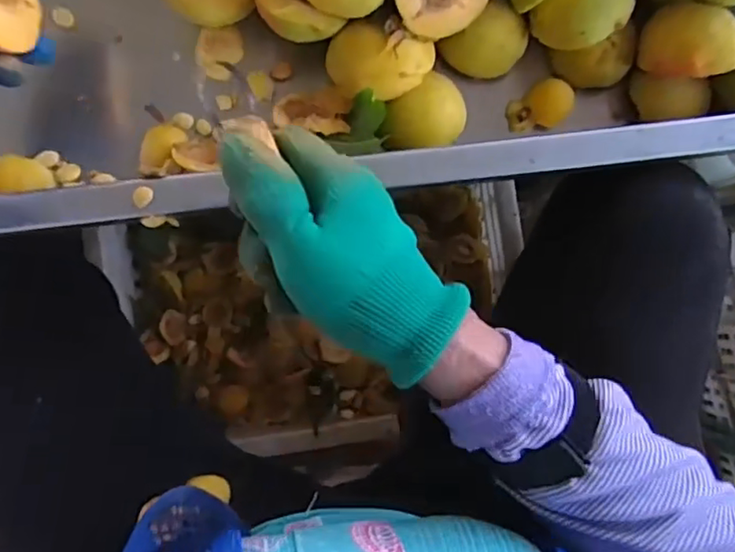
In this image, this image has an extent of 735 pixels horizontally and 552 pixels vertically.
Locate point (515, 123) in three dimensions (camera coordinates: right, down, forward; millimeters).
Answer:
(97, -100, 392)

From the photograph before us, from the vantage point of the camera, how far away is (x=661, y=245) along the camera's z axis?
1.211 feet

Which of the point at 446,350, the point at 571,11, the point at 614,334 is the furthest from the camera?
the point at 614,334

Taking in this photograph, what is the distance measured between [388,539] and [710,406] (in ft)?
1.926

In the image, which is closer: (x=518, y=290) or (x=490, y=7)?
(x=490, y=7)

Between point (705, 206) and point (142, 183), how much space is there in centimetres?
32.2

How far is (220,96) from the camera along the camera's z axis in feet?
1.287

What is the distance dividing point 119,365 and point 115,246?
100mm

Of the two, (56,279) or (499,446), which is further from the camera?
(56,279)

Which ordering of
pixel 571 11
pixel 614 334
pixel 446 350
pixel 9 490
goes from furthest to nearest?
pixel 9 490 > pixel 614 334 > pixel 571 11 > pixel 446 350

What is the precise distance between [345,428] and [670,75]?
34.6 centimetres

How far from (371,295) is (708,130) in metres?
0.240

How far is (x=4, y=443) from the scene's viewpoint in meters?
0.443

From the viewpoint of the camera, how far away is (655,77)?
1.191 feet

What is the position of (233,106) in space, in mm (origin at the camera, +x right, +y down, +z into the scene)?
(-85, -109, 393)

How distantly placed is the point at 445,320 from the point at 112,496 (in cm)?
37.9

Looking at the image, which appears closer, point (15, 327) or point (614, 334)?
point (614, 334)

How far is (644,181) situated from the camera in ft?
1.227

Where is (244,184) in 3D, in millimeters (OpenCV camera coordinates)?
(-49, -37, 249)

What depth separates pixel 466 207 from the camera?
1.850 ft

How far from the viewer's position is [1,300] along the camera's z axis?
449 mm

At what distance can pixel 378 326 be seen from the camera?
247 mm

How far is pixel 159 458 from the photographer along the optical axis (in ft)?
1.745
